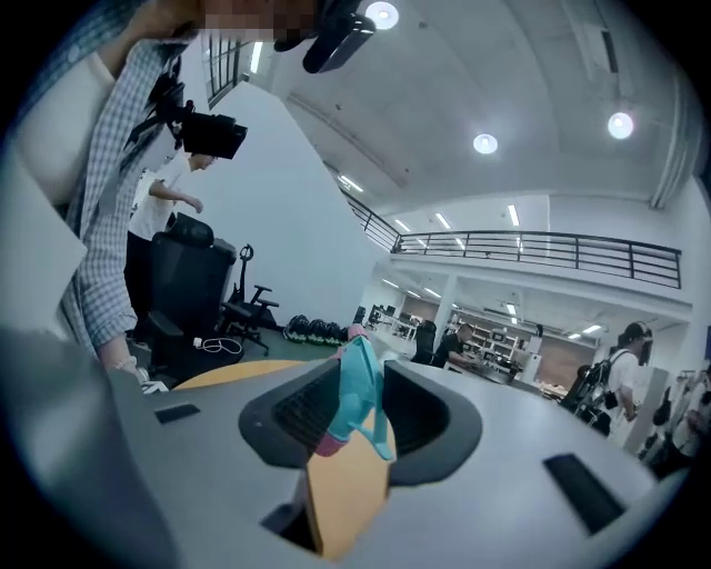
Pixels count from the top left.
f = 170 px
Q: Along the viewing direction, how far away is the spot at pixel 286,161? Answer in a sentence.
A: The camera is separated from the spot at pixel 286,161 by 7.1 ft.
Q: Give me the range from the camera to the spot at pixel 249,139. Answer in a sentence.
A: From the viewpoint of this photo, the spot at pixel 249,139 is 5.6 ft away.
Q: How far off is the spot at pixel 240,313 from whoever took this picture? Answer in a sentence.
A: The estimated depth of the spot at pixel 240,313 from the camera is 3.6 ft.
Q: For this image, is the camera closer to the spot at pixel 323,336 or not, when compared with the spot at pixel 344,366? Write 1 for yes and 0 for no.
A: 0
Q: How far is the spot at pixel 273,142 away from the spot at pixel 240,313? Answer in a sentence.
A: The segment joining the spot at pixel 273,142 and the spot at pixel 240,313 has a length of 8.2 ft.
Q: The spot at pixel 274,169 — depth? Answer in a sentence.
A: The spot at pixel 274,169 lies at roughly 6.8 ft from the camera.
